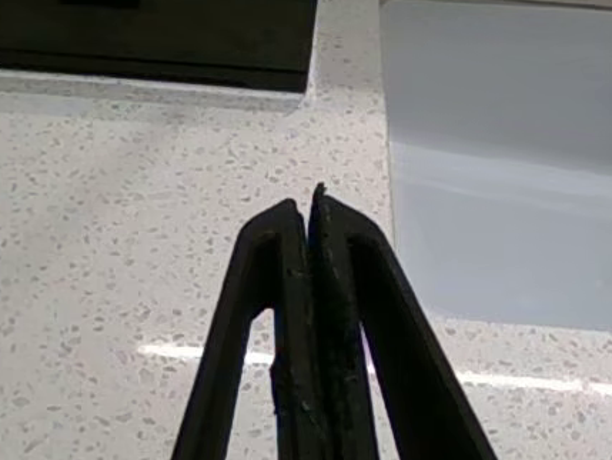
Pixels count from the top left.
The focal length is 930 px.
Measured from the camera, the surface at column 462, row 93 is 67 cm away.
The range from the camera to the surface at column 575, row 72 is 66 cm.
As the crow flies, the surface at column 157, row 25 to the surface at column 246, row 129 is 7 cm.
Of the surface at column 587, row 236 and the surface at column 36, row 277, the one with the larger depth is the surface at column 587, row 236.
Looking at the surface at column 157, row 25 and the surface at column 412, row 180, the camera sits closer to the surface at column 157, row 25.
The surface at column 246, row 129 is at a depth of 47 cm.
